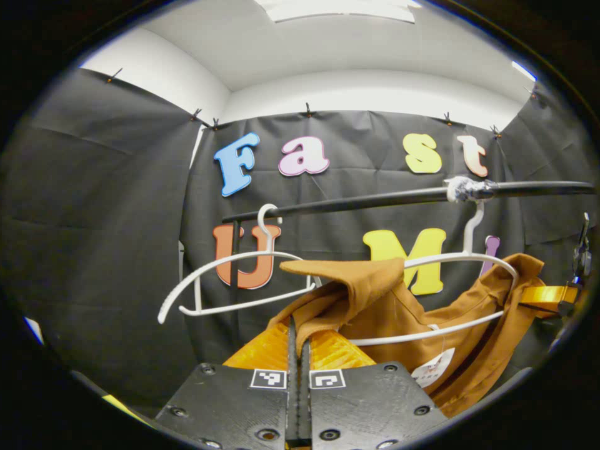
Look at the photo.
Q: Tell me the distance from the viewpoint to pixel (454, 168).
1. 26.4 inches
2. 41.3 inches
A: 1
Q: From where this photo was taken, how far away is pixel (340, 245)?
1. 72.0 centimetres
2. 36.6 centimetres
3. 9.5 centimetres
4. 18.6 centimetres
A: 1
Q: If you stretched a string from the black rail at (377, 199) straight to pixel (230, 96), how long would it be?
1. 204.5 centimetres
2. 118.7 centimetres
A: 1
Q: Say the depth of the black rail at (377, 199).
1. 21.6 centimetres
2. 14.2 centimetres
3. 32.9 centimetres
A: 1
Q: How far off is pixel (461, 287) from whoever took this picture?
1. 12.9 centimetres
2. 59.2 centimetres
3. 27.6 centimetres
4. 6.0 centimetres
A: 2
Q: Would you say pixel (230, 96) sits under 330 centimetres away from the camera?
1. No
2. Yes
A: 2
